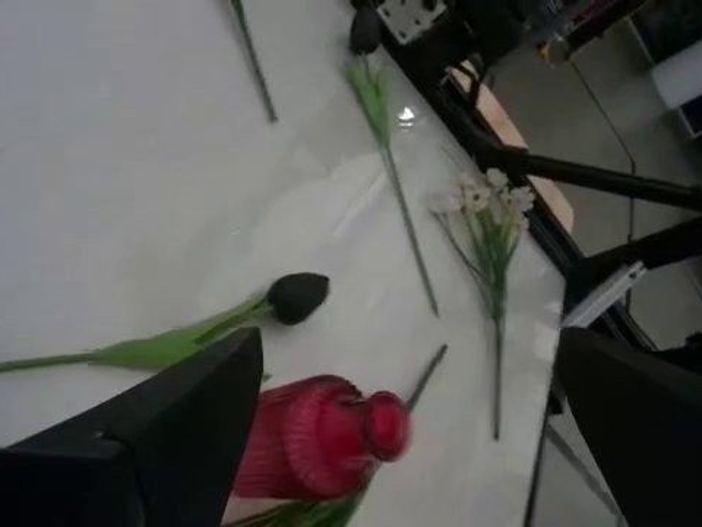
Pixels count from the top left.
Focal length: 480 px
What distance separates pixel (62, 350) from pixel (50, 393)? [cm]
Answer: 2.2 cm
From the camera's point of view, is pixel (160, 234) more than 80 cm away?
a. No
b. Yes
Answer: a
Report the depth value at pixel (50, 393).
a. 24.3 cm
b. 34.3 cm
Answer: a
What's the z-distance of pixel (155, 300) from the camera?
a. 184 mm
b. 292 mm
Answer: b
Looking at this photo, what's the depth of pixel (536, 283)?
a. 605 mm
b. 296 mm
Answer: a
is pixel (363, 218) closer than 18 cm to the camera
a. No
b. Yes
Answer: a
